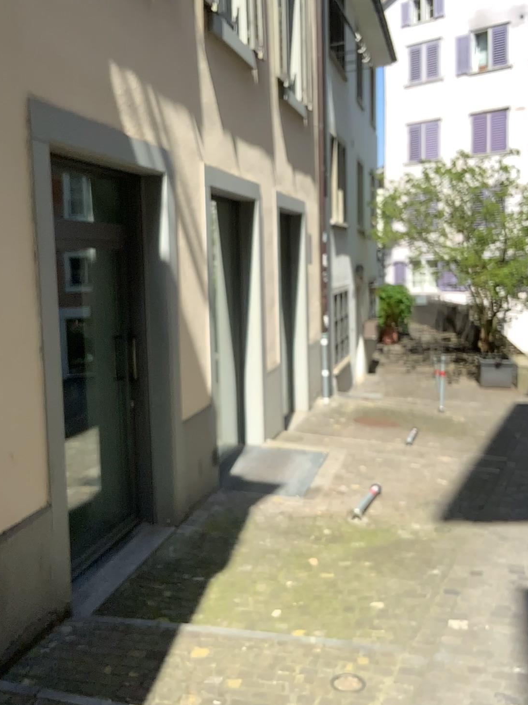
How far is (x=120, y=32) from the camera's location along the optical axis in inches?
181

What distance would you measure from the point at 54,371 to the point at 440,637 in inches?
87.8

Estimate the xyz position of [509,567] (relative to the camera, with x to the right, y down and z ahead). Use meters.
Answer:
(1.44, 1.26, 4.67)

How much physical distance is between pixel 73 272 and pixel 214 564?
198cm

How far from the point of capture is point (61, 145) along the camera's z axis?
3.94 meters

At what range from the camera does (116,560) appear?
4871 millimetres

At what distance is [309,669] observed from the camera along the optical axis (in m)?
3.34

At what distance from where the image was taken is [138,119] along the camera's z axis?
4.87 metres

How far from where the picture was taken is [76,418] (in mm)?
4862

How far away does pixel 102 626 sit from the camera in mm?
3873

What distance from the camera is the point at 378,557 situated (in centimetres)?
492

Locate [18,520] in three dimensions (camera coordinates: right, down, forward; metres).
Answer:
(-1.10, 0.75, 3.50)

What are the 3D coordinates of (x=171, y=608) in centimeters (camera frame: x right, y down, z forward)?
(-49, 133, 412)

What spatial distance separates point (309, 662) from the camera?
11.2ft
